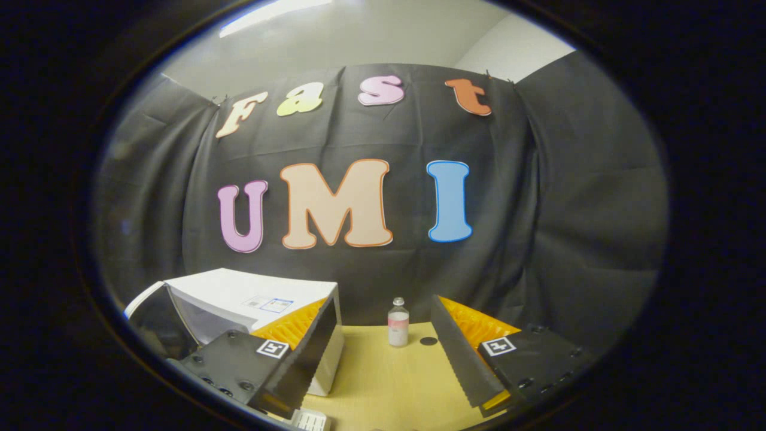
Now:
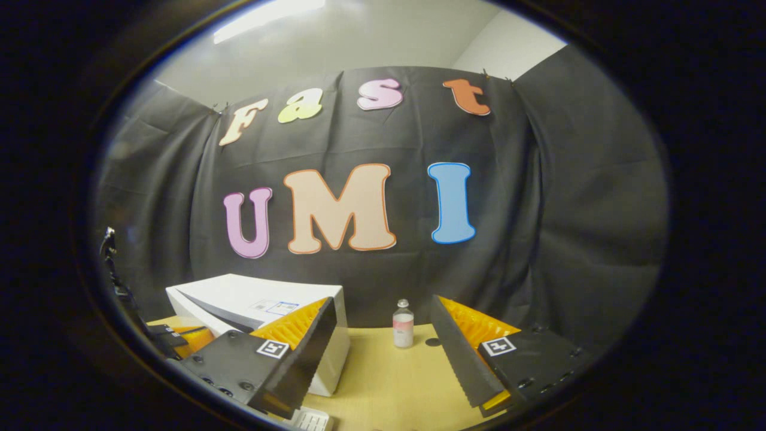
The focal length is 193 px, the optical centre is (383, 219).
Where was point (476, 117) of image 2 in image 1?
[477, 117]
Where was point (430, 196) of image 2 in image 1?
[428, 193]
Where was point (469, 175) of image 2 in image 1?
[468, 174]
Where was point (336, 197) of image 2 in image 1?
[333, 192]
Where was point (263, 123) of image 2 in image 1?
[261, 115]
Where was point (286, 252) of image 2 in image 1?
[280, 247]
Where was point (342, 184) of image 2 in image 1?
[339, 178]
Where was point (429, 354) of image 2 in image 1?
[424, 353]
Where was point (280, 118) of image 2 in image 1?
[279, 111]
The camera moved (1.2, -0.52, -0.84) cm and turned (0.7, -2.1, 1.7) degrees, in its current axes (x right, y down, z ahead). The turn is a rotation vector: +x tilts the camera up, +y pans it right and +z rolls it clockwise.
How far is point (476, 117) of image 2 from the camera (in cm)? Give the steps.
Same point in image 1: (477, 117)
Lens distortion: too large to triangulate
Estimated depth ≈ 62.0 cm
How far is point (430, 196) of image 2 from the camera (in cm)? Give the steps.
Same point in image 1: (428, 193)
Lens distortion: small
With the camera's turn undone = (428, 193) rotated by (-0.7, 2.1, -1.7) degrees = (435, 194)
Parallax in x = 435 - 430 = 5 px, too small to triangulate
Estimated depth ≈ 60.6 cm
